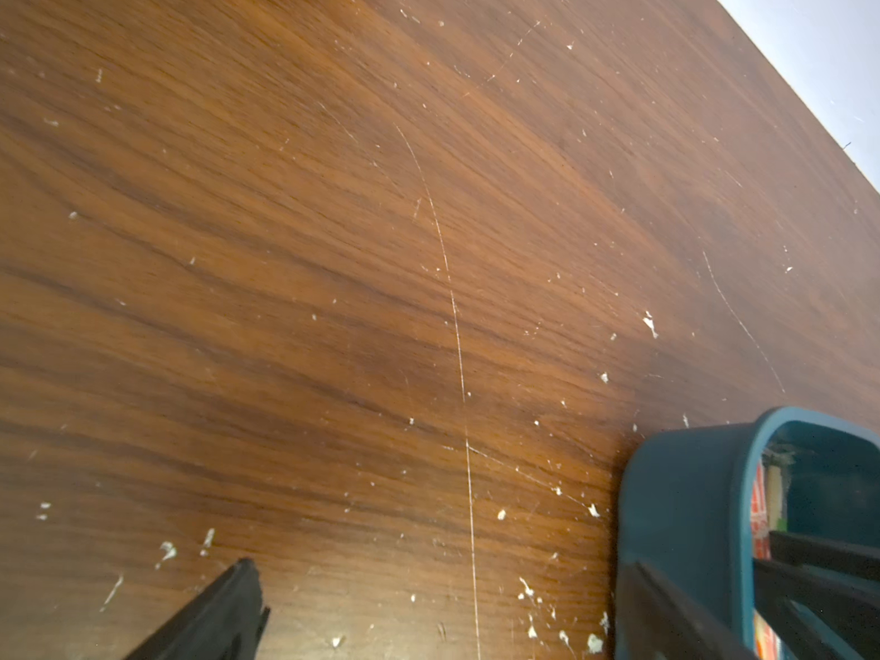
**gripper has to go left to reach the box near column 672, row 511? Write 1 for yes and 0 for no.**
0

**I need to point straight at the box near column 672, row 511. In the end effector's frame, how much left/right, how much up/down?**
It's 101 mm to the right and 44 mm down.

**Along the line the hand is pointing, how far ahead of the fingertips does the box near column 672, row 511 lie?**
About 53 mm, forward only.

